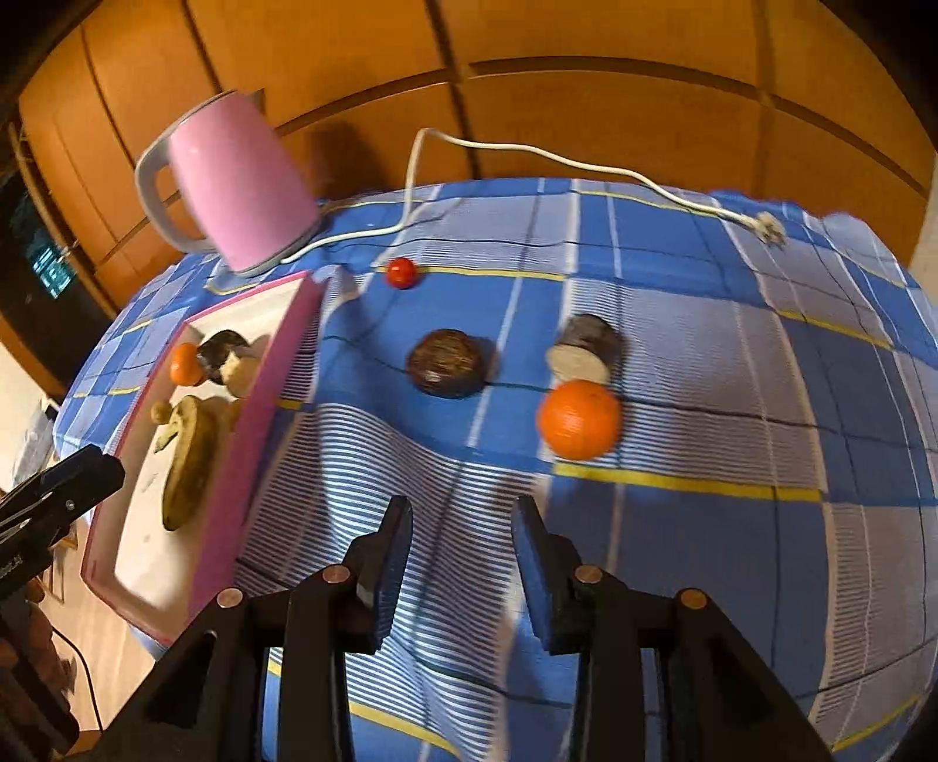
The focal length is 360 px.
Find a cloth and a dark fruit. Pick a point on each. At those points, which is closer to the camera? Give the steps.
Cloth: at (732, 527), depth ≈ 13.0 cm
Dark fruit: at (447, 364), depth ≈ 19.6 cm
Compare the depths: 13.0 < 19.6
Answer: cloth
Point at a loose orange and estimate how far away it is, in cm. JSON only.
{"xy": [580, 418], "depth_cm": 15.0}
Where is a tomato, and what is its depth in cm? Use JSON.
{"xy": [402, 272], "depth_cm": 26.6}
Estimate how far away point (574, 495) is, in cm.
16.1
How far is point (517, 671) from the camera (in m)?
0.117
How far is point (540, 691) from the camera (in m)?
0.110
